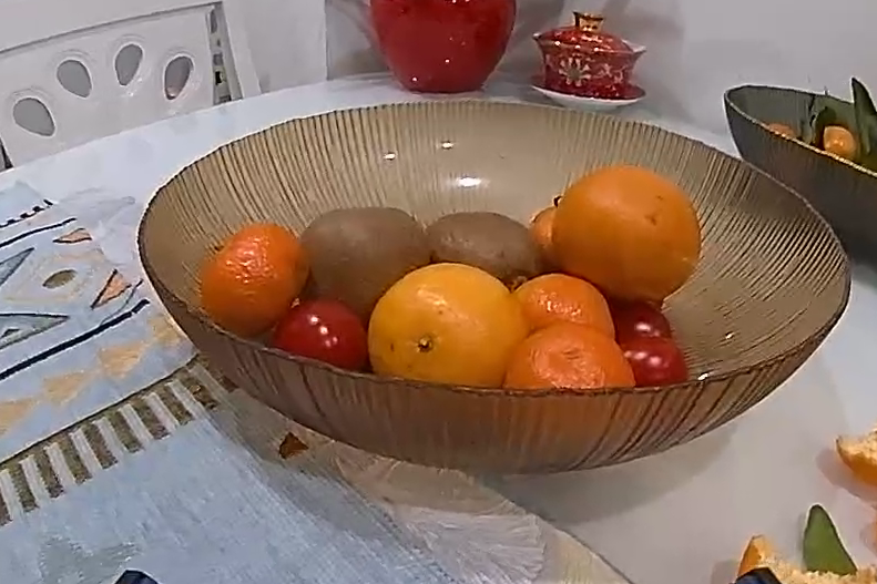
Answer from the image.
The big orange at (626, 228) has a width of 5.7cm.
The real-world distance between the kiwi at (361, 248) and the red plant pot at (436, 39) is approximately 47.8cm.
